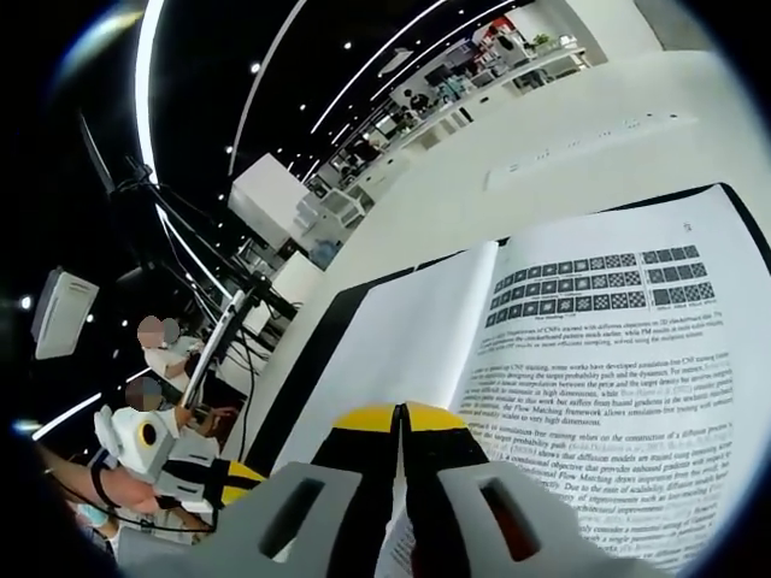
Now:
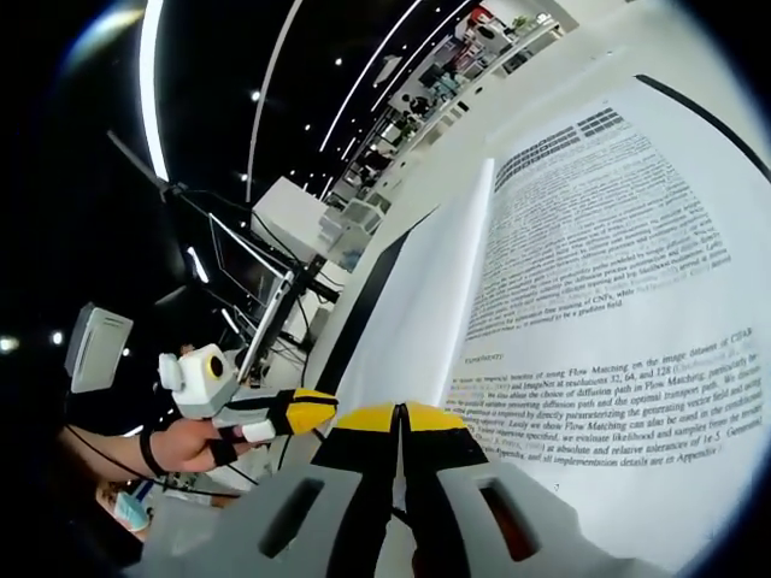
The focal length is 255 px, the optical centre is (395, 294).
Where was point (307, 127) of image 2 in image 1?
[303, 106]
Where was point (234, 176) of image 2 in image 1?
[219, 148]
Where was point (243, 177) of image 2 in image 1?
[229, 149]
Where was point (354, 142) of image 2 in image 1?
[347, 128]
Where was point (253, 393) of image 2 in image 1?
[192, 452]
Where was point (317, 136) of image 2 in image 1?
[311, 117]
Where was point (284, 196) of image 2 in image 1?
[265, 177]
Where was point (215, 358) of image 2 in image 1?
[147, 425]
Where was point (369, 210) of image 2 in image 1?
[348, 202]
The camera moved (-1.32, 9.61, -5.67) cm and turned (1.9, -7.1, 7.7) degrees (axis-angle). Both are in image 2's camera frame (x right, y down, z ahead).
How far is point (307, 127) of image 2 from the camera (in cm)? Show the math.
Match in image 1: (303, 106)
Lens distortion: too large to triangulate
Depth by eye ≈ 389.0 cm
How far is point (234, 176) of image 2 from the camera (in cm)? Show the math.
Match in image 1: (219, 148)
Lens distortion: too large to triangulate
Depth by eye ≈ 308.7 cm
